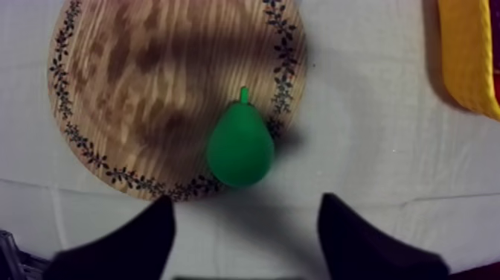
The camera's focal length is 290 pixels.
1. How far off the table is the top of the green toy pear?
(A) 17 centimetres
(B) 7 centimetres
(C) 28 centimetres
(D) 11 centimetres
B
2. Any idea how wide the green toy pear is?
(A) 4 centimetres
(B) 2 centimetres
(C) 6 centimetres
C
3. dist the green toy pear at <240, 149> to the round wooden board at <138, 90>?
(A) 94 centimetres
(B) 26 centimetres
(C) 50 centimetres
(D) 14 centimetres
D
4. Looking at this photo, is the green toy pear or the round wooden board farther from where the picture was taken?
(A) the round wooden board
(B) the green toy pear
A
